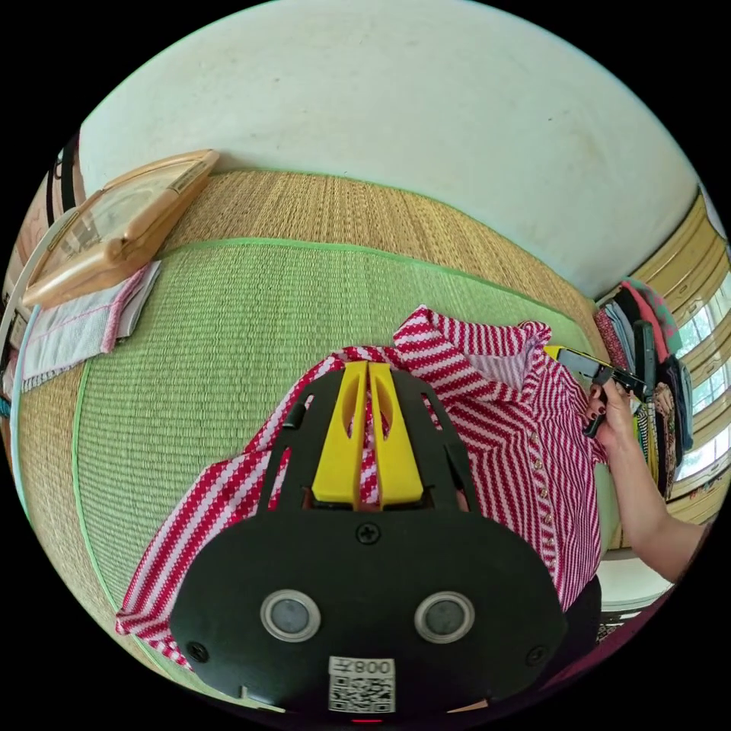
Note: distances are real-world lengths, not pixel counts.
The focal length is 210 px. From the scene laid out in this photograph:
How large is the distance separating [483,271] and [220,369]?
0.644m

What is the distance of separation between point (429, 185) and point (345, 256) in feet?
1.732

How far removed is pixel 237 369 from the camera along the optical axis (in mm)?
245

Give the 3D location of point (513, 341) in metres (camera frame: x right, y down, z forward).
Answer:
(0.317, -0.070, 0.406)

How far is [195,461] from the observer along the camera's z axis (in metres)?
0.190

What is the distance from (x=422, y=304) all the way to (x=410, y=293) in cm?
3.3

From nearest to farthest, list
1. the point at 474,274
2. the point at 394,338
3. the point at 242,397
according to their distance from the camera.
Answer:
the point at 242,397 < the point at 394,338 < the point at 474,274

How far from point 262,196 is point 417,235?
406 millimetres

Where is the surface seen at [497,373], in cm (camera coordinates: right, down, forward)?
(24.9, 0.0, 37.3)

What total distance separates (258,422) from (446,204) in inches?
35.01

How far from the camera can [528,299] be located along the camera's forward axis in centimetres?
55.4

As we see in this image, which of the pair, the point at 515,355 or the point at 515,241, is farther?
the point at 515,241

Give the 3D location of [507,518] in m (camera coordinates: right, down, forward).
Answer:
(0.243, 0.255, 0.276)

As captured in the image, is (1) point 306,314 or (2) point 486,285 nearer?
(1) point 306,314

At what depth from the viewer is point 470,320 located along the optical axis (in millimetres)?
410

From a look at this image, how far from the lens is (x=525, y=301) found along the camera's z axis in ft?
1.769

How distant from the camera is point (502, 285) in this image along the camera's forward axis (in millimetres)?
522

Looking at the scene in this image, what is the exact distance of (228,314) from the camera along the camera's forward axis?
0.264m

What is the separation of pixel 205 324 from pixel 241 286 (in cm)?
8.3

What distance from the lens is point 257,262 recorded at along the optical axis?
0.308 m

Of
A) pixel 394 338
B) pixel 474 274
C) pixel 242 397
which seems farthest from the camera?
pixel 474 274

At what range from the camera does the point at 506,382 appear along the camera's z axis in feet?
1.234
